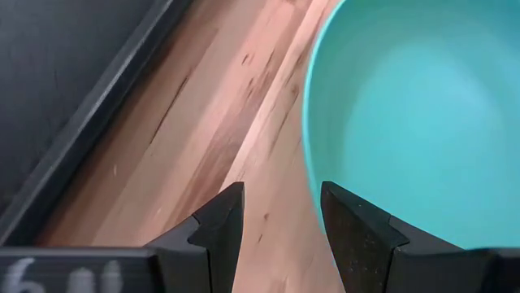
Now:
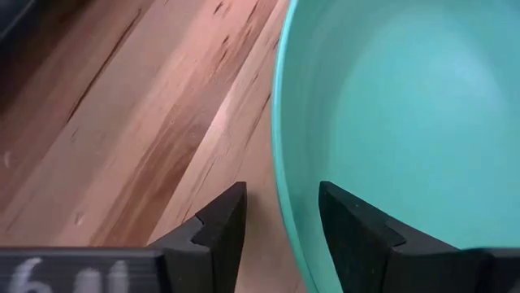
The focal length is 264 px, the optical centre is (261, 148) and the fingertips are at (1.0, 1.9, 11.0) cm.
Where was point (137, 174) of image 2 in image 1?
[193, 181]
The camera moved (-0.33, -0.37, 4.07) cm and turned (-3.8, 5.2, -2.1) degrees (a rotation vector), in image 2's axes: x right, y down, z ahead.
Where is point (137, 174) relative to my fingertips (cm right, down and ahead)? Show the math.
Same point in image 1: (193, 181)
Lens distortion: small
Corrected for the turn = (193, 181) rotated by (3.8, -5.2, 2.1) degrees = (166, 161)
Shift in x = 166 − 137 = 29 px
Pixels from centre = 166 − 261 = -95 px
Depth = (focal length × move right − pixels from centre × move ahead) ÷ shift = (264 × (-0.33) − (-95) × 4.07) ÷ 29 = (-87.12 − (-386.65)) ÷ 29 = 299.53 ÷ 29 = 10.3 cm
Right of the camera = (x − centre x) × depth ÷ focal length = (137 − 261) × 10.3 ÷ 264 = -4.8 cm
Down from the camera = (y − centre y) × depth ÷ focal length = (174 − 148) × 10.3 ÷ 264 = 1.0 cm
Offset = (right, down, depth) − fingertips = (-4.8, 1.0, 10.3) − (1.0, 1.9, 11.0) = (-5.8, -0.9, -0.7) cm
Is that point where the fingertips would close? no
